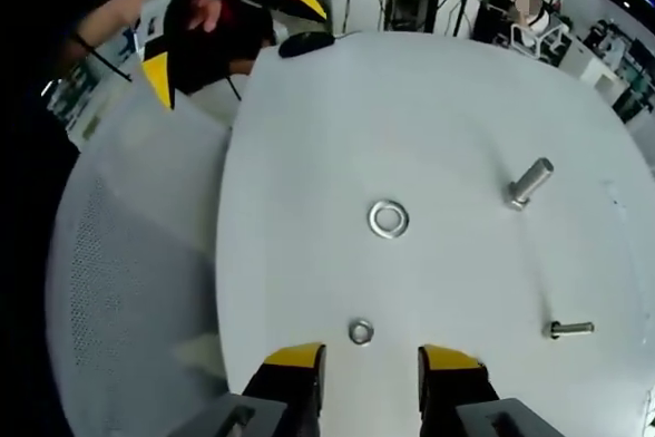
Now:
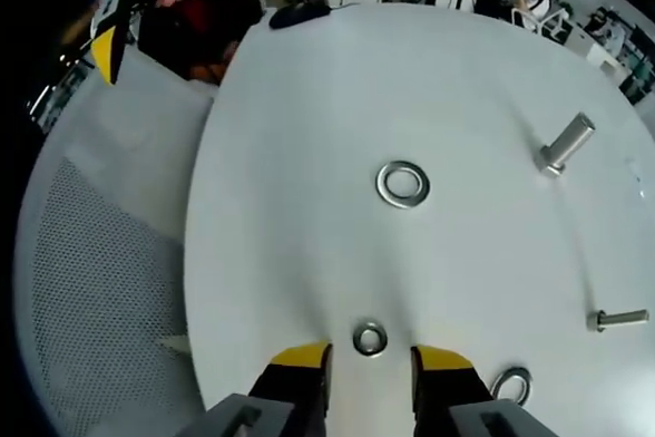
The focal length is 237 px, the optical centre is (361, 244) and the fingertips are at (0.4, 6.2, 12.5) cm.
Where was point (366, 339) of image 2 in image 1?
[358, 332]
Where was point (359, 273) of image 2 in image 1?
[354, 286]
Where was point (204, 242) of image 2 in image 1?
[232, 259]
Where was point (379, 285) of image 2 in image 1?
[368, 298]
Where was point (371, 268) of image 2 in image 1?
[363, 283]
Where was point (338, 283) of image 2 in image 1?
[338, 293]
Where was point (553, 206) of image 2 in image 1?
[514, 235]
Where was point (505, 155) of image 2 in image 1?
[475, 192]
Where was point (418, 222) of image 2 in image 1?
[400, 250]
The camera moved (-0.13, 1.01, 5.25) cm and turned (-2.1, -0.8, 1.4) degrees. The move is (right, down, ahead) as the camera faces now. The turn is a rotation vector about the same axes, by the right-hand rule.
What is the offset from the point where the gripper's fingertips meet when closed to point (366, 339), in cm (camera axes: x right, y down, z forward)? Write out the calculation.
Match in image 1: (358, 332)
Lens distortion: too large to triangulate
Depth by eye ≈ 12.2 cm
Right of the camera ≈ 0.3 cm
Down from the camera ≈ 5.2 cm
From the fingertips = (right, down, depth) − fingertips = (0.3, 5.2, 12.2) − (0.4, 6.2, 12.5) = (-0.1, -1.0, -0.3) cm
Between the fingers? yes
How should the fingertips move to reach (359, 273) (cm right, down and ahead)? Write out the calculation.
Match in image 1: (354, 286)
Lens distortion: small
Corrected for the turn = (354, 286) rotated by (2.1, 0.8, -1.4) degrees = (358, 277)
Disparity in y = 277 − 273 = 4 px, too small to triangulate
Depth by eye ≈ 13.3 cm
Right of the camera = (x − centre x) × depth / focal length = (359 − 361) × 13.3 / 237 = -0.1 cm
Down from the camera = (y − centre y) × depth / focal length = (273 − 244) × 13.3 / 237 = 1.6 cm
From the fingertips = (right, down, depth) − fingertips = (-0.1, 1.6, 13.3) − (0.4, 6.2, 12.5) = (-0.5, -4.6, 0.8) cm
Between the fingers? no
